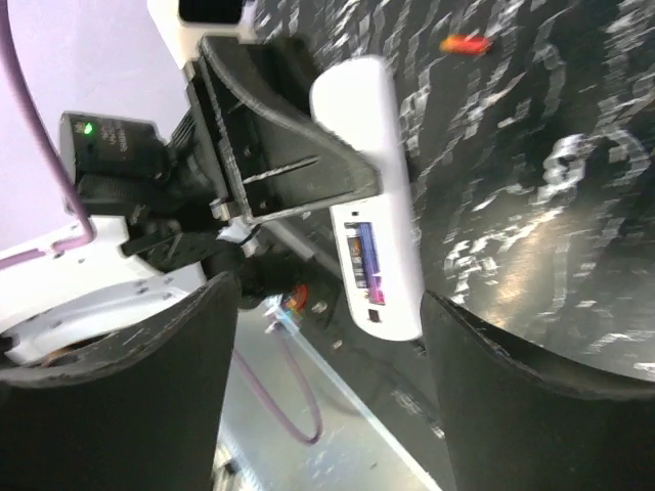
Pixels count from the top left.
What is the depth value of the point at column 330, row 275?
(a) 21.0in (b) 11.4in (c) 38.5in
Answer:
a
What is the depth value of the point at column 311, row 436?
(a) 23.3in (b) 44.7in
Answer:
a
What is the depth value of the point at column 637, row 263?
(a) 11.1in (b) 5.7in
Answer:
a
